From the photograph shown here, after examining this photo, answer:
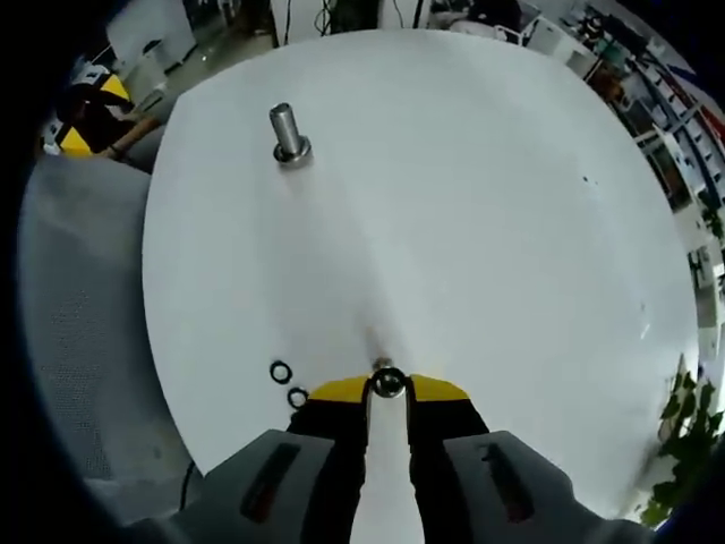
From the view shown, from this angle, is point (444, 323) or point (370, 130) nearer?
point (444, 323)

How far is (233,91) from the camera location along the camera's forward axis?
250 mm

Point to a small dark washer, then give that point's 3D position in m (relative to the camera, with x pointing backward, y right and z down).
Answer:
[386,382], at (-0.119, 0.004, 0.060)

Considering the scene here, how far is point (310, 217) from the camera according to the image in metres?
0.195

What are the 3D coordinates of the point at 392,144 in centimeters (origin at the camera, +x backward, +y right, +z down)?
(-22.0, 1.4, -12.9)

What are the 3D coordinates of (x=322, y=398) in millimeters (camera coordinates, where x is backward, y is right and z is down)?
(-83, -22, 50)

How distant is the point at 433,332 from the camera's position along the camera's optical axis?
6.93 inches

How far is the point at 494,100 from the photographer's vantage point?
10.20 inches

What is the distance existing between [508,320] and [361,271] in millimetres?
130

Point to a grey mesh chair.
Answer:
(80, 340)

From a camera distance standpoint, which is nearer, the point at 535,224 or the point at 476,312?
the point at 476,312

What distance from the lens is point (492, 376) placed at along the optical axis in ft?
0.552

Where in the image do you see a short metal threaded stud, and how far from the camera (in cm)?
(284,132), 16.5 cm

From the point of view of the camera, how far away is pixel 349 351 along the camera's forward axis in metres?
0.170

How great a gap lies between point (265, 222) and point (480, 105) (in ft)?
1.015

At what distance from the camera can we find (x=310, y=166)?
0.209 metres

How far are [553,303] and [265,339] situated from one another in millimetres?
260

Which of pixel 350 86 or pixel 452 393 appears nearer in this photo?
pixel 452 393

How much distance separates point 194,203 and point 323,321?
0.641ft

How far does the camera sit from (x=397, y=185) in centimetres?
20.7
